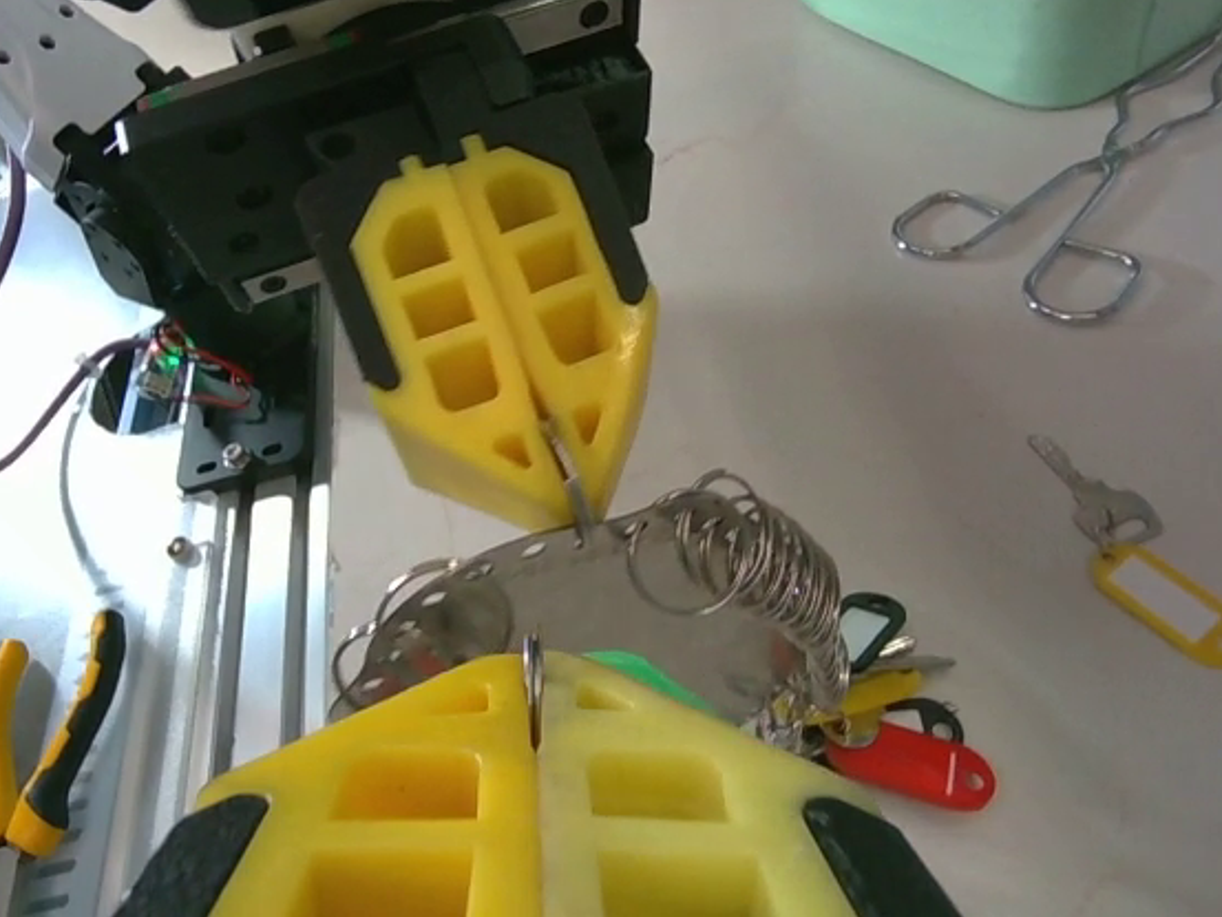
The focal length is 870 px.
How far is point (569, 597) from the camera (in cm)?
14.7
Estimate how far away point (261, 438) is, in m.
0.433
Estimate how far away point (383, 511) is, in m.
0.394
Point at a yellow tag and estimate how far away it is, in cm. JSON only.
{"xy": [1134, 577], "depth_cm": 29.2}
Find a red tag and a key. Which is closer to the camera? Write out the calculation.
Red tag: at (929, 767), depth ≈ 26.4 cm
Key: at (1110, 513), depth ≈ 30.8 cm
Compare the depths: 26.4 < 30.8
Answer: red tag
